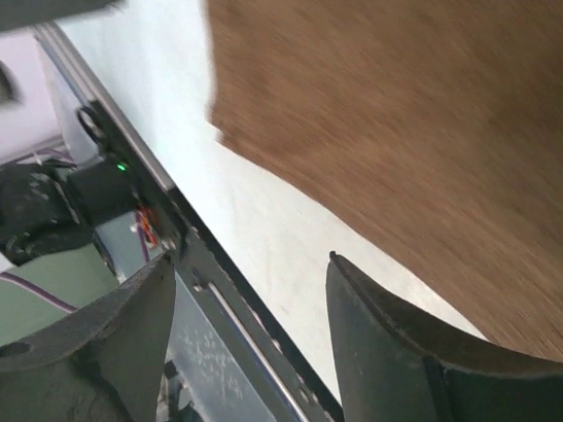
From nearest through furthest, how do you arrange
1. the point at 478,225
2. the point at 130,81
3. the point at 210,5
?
the point at 478,225 → the point at 210,5 → the point at 130,81

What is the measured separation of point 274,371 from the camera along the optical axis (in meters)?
0.390

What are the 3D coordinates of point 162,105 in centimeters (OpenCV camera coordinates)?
(-9.3, -8.2, 33.9)

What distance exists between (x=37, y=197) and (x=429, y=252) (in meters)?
0.351

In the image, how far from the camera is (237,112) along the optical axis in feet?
0.818

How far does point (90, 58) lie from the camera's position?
436 millimetres

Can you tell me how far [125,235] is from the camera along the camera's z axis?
66.5 cm

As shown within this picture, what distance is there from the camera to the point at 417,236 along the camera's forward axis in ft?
0.587

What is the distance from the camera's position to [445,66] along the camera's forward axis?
13.8cm

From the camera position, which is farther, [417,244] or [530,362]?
[417,244]

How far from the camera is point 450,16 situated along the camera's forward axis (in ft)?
0.427

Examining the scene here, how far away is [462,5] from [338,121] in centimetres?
6.9

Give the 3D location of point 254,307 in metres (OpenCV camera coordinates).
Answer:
(-0.023, 0.080, 0.368)

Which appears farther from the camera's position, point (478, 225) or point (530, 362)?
point (478, 225)

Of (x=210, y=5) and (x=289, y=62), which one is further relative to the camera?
(x=210, y=5)

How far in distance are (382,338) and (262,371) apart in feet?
1.142

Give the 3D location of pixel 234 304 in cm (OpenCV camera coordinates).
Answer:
(-4.3, 8.4, 39.9)

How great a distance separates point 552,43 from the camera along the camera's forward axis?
113 mm

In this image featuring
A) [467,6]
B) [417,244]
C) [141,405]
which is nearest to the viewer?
[141,405]

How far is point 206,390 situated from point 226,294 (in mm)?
330

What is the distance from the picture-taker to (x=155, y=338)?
0.116 metres

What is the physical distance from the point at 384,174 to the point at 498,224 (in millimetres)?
47

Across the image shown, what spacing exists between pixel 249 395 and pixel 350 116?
0.387 m
